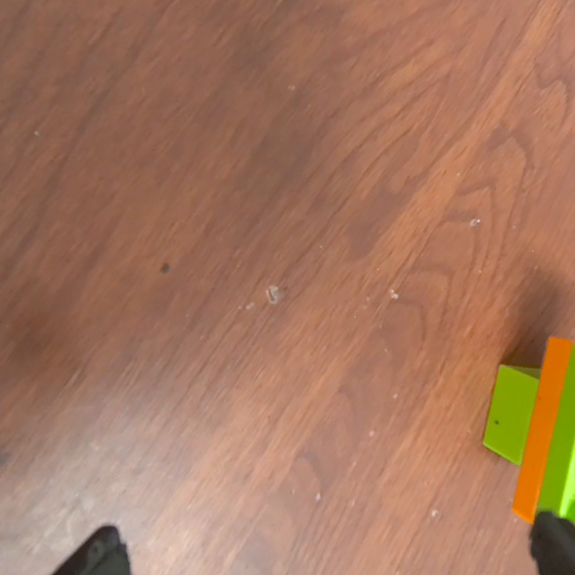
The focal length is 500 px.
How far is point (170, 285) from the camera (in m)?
0.137
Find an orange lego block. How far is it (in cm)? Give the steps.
Location: (559, 347)
Opposite edges: (522, 517), (560, 339)
Apparent size = √((560 − 522)² + (517 − 339)²) = 182 px
Physical size ≈ 6.4 cm
Distance from the camera = focal length × physical size / apparent size = 500 × 6.4 / 182 = 17.6 cm
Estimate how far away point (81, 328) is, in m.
0.127
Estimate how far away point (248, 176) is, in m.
0.144
